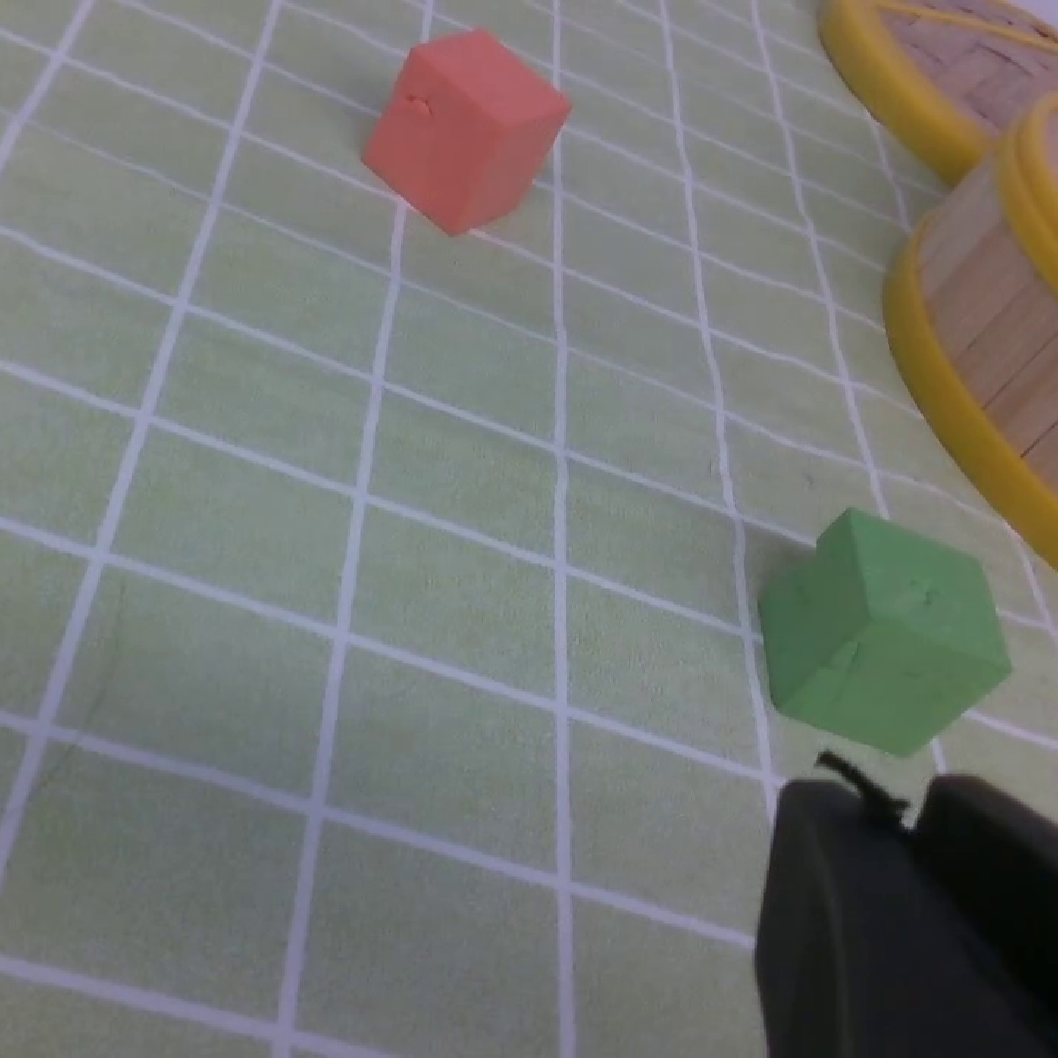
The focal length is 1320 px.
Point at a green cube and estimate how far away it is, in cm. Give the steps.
Pixel: (886, 648)
Edges: (765, 590), (999, 681)
Size in pixels = sqrt((999 - 765)^2 + (681 - 590)^2) = 251 px
Real size ≈ 5.4 cm
Distance = focal length * real size / size in pixels = 1320 * 5.4 / 251 = 28.4 cm
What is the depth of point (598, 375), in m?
0.352
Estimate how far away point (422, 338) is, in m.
0.331
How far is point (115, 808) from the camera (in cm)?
21.4
